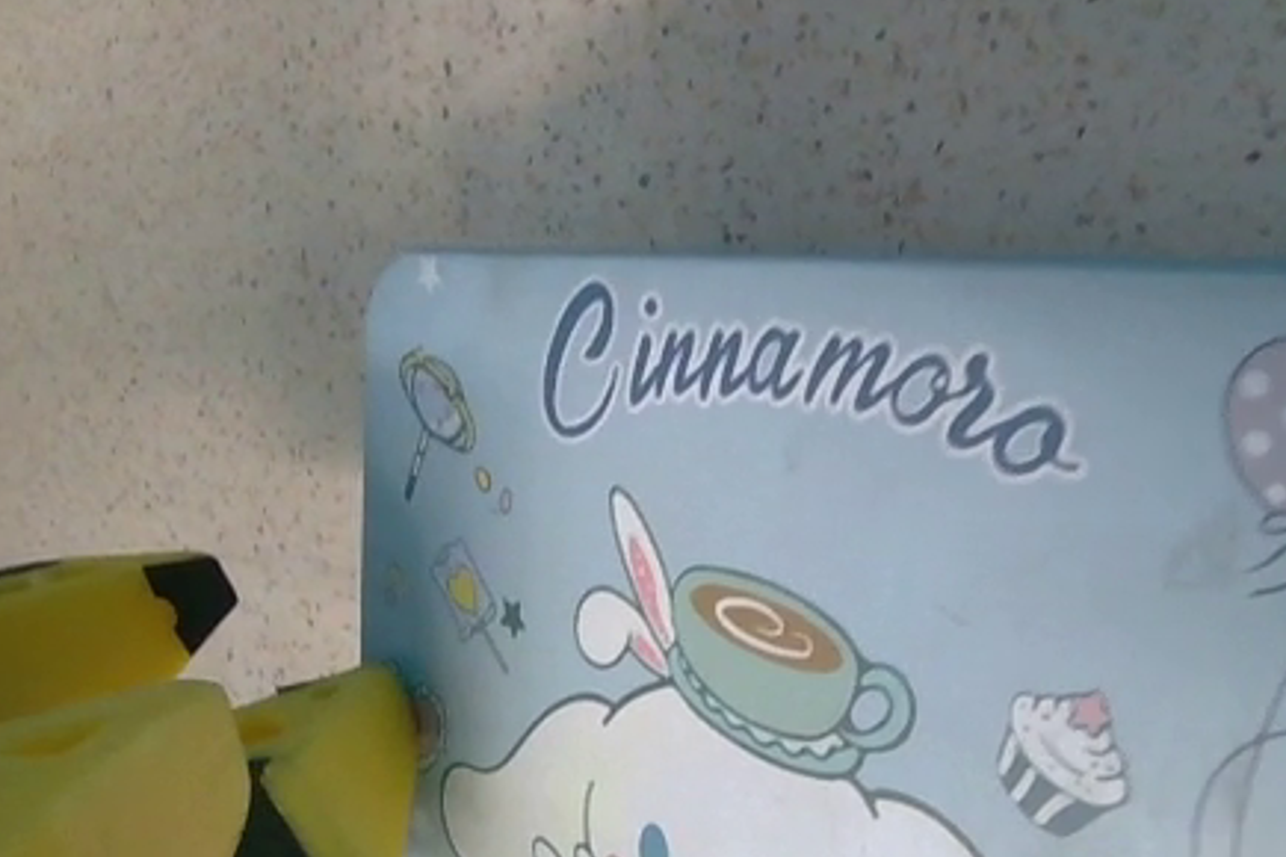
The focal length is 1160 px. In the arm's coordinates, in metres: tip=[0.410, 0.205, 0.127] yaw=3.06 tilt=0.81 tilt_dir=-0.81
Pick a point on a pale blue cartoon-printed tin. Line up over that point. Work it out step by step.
Pale blue cartoon-printed tin: pixel (879, 633)
Spot straight below the gripper: (1005, 639)
Error right in the picture ~ -0.016 m
Error up in the picture ~ -0.001 m
Picture right, in the arm's axes = (cos(yaw), sin(yaw)) = (cos(3.06), sin(3.06)) = (-0.997, 0.082)
Picture up, in the arm's axes = (-sin(yaw), cos(yaw)) = (-0.082, -0.997)
Move = error right * picture right + error up * picture up = -0.016 * (-0.997, 0.082) + (-0.001) * (-0.082, -0.997) = (0.016, 0.000) m
Target = tip + move = (0.410, 0.205) + (0.016, 0.000) = (0.426, 0.205) m
Distance to move = sqrt(0.016**2 + 0.000**2) = 0.016 m
Already lined up (within 0.02 m)? 0.016 < 0.02, so yes
